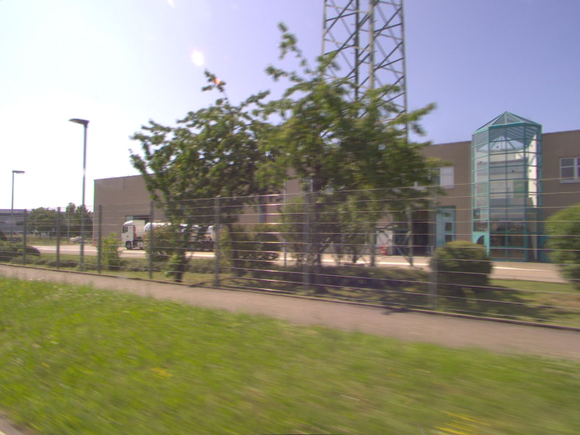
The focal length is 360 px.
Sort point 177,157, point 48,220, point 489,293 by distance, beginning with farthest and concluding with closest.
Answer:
point 48,220 → point 177,157 → point 489,293

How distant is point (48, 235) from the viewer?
518 inches

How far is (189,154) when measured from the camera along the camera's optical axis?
395 inches

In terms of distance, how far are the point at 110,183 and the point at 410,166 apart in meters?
58.0

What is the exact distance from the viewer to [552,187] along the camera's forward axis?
94.4 feet

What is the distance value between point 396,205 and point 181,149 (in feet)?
20.4

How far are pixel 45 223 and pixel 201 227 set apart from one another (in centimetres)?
719

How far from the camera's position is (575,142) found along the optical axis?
28.1 metres

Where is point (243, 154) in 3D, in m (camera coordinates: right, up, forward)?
(-1.37, 1.79, 10.65)

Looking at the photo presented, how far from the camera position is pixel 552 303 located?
7.04 meters

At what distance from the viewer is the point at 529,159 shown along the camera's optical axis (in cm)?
3392

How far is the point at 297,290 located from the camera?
9.66m

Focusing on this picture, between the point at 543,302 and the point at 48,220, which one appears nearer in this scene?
the point at 543,302

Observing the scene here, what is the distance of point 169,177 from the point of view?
10838 mm

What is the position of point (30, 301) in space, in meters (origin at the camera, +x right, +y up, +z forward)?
(-4.87, -1.52, 6.83)

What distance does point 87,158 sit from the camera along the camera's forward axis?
12.4 m

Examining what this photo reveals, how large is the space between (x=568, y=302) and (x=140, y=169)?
10772 mm

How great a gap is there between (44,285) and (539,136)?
34848 mm

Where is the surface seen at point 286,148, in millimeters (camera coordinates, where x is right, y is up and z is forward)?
(-69, 1490, 8080)

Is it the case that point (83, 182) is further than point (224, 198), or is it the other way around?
point (83, 182)

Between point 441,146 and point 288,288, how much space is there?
28.4 m

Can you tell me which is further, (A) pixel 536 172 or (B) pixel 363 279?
(A) pixel 536 172

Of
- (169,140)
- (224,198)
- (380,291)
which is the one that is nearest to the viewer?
(380,291)
